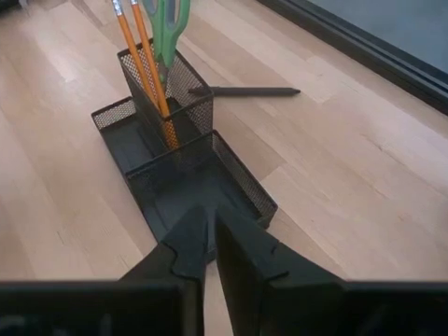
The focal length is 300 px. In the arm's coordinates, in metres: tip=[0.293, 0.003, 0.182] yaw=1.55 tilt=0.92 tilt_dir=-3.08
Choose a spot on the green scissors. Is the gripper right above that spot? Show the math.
Green scissors: at (167, 27)
Spot straight below the gripper: (221, 300)
Offset right in the image: about -0.039 m
Offset up in the image: about 0.238 m
Image right, in the arm's axes = (cos(yaw), sin(yaw)) = (cos(1.55), sin(1.55)) = (0.021, 1.000)
Image up, in the arm's axes = (-sin(yaw), cos(yaw)) = (-1.000, 0.021)
Move = offset right * image right + offset up * image up = -0.039 * (0.021, 1.000) + 0.238 * (-1.000, 0.021) = (-0.239, -0.034) m
Goal = tip + move = (0.293, 0.003) + (-0.239, -0.034) = (0.054, -0.031) m
Distance to move = sqrt((-0.239)^2 + (-0.034)^2) = 0.241 m
Lined up (within 0.02 m)? 0.241 >= 0.02, so no
